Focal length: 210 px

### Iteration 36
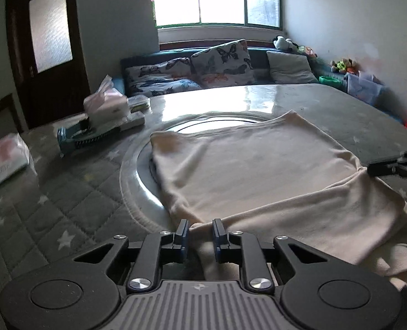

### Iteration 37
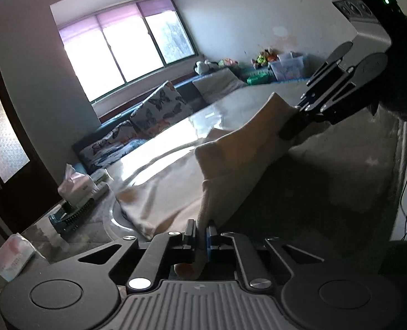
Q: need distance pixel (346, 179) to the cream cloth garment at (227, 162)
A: 6.4 inches.
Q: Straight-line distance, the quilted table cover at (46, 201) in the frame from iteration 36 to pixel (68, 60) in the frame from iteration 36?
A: 89.6 inches.
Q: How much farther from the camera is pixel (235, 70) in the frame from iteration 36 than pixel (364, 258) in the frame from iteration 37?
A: 70.4 inches.
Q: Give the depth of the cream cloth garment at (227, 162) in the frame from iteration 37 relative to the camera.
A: 7.0 inches.
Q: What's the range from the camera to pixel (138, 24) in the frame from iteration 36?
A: 64.2 inches.
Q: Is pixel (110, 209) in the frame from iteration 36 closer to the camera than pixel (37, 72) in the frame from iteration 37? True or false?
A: True.
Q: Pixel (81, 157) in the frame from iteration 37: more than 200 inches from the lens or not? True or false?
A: False.
